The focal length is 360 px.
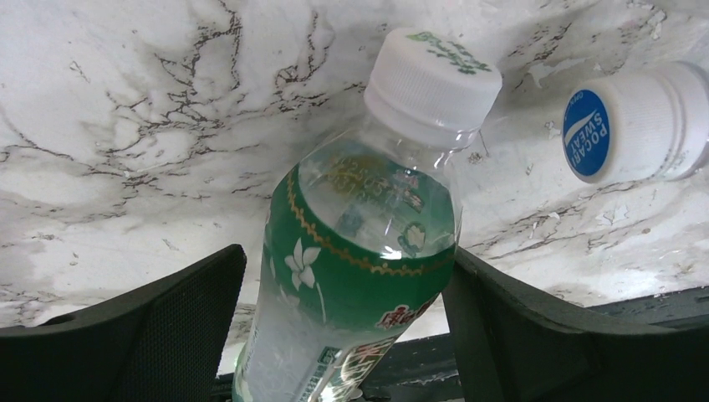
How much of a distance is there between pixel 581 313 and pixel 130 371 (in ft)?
0.313

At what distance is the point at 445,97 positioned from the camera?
8.4cm

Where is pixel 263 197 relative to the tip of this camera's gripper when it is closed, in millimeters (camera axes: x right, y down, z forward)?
(-34, -22, 8)

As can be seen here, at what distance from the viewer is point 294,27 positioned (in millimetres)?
110

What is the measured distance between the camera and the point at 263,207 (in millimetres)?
162

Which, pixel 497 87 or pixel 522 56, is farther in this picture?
pixel 522 56

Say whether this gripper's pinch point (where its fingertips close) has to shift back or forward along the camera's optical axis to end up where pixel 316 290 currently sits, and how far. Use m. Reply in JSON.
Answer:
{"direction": "back", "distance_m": 0.051}

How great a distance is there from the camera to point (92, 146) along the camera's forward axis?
0.448 ft

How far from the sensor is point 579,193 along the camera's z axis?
0.163m

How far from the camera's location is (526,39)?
0.377 feet

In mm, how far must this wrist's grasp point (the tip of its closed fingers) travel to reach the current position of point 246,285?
81

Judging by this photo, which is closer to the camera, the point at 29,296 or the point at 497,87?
the point at 497,87

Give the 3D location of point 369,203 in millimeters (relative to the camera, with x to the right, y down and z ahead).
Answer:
(3, 0, 94)

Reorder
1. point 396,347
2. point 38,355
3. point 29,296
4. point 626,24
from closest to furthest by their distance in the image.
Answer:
point 38,355, point 626,24, point 29,296, point 396,347

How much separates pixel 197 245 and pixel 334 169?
0.112 metres

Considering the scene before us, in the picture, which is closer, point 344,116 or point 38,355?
point 38,355

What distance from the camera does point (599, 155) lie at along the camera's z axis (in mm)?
96

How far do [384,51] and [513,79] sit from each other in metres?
0.058

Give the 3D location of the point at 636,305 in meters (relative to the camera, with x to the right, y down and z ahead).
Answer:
(0.182, 0.065, 0.234)

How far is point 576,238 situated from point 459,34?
0.129 m

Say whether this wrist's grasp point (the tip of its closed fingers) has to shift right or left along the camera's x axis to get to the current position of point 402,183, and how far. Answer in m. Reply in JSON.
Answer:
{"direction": "right", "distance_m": 0.019}

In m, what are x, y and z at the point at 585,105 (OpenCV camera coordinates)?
(0.064, -0.028, 0.100)

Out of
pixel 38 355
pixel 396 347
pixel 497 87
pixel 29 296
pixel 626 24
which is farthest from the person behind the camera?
pixel 396 347

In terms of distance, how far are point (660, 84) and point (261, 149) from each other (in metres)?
0.124

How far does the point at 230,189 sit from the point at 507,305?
117 millimetres

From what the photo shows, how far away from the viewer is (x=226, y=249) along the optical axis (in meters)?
0.132

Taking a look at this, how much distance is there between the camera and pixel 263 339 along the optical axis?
12.6 centimetres
